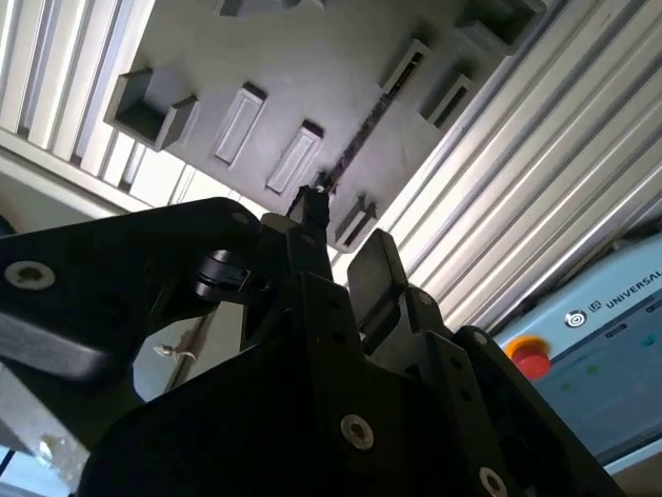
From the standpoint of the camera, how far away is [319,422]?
0.202 feet

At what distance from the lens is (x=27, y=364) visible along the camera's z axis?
0.06 metres

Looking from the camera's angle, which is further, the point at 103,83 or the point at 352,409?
the point at 103,83

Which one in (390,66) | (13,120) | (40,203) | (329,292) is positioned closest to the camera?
(329,292)

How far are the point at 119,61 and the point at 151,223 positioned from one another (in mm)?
254

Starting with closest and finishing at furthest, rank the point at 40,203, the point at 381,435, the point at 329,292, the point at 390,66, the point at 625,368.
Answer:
1. the point at 381,435
2. the point at 329,292
3. the point at 390,66
4. the point at 40,203
5. the point at 625,368

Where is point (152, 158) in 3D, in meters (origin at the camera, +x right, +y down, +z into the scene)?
(-0.137, -0.069, 0.316)

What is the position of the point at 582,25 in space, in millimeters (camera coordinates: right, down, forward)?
(161, -143, 265)

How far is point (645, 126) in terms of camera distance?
0.965 ft

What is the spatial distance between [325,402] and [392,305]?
5.9 centimetres

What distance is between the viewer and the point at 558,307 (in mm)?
335

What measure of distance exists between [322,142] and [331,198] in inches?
1.67

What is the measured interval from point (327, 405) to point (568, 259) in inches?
13.68

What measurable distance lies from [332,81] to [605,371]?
0.34m

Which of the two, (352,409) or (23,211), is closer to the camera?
(352,409)

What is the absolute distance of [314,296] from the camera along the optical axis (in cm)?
8.8

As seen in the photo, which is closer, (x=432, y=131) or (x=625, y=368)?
(x=432, y=131)

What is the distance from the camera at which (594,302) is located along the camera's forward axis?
33.0 cm

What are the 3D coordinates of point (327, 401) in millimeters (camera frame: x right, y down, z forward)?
(0, 24, 66)

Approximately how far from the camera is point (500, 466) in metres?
0.07

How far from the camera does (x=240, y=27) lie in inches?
10.44

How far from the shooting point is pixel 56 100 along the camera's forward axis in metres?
0.30

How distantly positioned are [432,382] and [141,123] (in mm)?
265
